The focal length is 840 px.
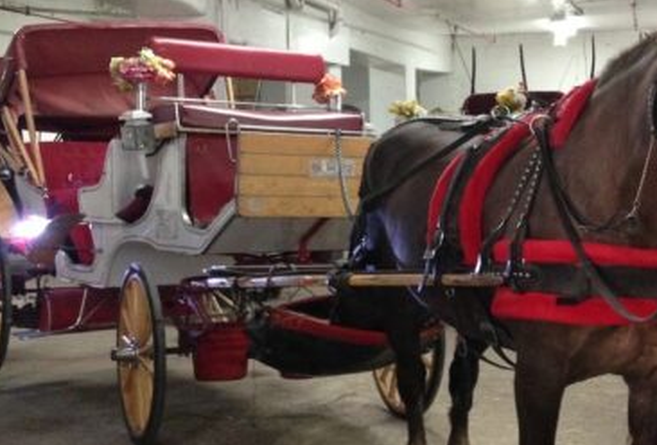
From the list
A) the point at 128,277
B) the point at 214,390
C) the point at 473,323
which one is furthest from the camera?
the point at 214,390

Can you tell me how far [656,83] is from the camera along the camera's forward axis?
1.82m

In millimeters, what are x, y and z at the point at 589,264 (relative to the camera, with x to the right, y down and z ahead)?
(658, 107, 2044)

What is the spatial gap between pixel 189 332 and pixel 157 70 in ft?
4.26

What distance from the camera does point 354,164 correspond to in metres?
4.02

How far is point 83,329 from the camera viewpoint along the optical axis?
4.99 metres

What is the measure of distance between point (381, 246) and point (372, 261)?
8 centimetres

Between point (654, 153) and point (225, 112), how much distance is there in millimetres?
2574

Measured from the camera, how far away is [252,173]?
144 inches

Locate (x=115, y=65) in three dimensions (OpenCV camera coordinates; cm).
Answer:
(-104, -78, 429)

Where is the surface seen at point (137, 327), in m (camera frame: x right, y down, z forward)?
(-0.93, 0.52, 4.29)

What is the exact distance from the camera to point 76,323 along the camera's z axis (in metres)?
4.96

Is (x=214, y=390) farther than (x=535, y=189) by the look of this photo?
Yes

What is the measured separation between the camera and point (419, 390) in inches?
138

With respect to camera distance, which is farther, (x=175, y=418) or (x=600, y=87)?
(x=175, y=418)

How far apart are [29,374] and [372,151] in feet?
11.2

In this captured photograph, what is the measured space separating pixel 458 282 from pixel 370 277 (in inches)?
16.0

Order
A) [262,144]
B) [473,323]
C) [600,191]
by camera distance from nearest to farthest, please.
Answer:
[600,191], [473,323], [262,144]

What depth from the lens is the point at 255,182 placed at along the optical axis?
3.67 meters

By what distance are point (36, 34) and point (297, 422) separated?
3243 millimetres

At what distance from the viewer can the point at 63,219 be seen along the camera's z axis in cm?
529

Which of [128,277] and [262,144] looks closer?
[262,144]

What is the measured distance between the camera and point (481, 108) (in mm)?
8270
